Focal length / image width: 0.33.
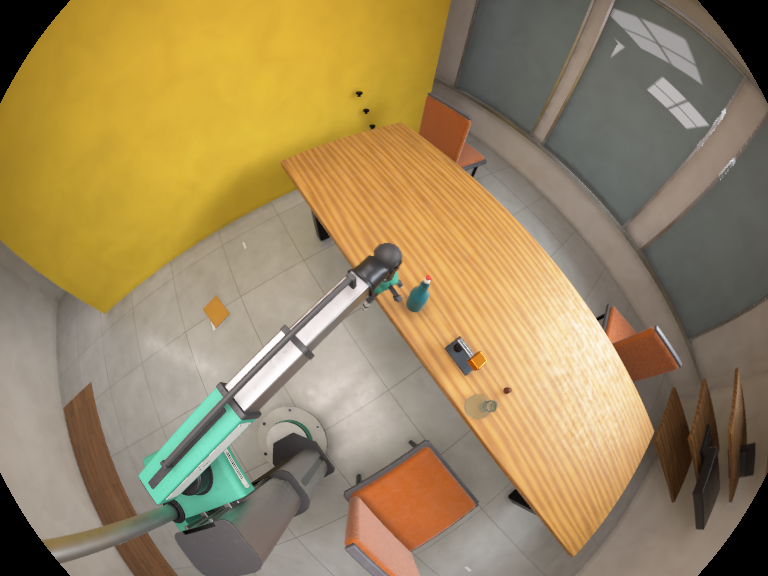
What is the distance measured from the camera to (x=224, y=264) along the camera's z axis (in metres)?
1.935

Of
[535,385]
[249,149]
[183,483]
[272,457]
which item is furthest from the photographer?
[249,149]

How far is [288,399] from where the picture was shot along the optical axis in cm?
155.4

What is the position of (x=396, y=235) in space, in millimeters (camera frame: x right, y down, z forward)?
(61, -257, 1239)

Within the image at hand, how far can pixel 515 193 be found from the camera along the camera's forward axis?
2625 mm

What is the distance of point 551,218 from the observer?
8.299ft

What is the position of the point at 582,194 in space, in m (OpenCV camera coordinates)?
(2.303, -1.085, 2.215)

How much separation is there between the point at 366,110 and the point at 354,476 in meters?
2.897

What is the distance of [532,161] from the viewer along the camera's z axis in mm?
2580

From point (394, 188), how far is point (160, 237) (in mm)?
2058

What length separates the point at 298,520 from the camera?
3.853 feet

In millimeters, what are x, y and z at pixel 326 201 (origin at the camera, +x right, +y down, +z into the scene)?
(-308, -464, 1301)

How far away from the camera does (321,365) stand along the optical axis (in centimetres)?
167.9

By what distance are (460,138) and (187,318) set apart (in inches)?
104.72

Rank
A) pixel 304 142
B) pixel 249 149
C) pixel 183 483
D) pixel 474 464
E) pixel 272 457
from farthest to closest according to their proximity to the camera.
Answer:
pixel 304 142 > pixel 249 149 > pixel 474 464 > pixel 272 457 > pixel 183 483

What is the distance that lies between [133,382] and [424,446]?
243.3 centimetres

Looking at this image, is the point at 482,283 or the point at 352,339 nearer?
the point at 482,283

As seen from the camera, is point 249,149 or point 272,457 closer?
point 272,457

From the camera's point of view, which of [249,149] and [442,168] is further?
[249,149]

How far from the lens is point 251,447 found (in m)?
1.371

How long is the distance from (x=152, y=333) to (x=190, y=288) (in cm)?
57.3

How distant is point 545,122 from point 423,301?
2.827 m

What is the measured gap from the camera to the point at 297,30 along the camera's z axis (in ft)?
3.368
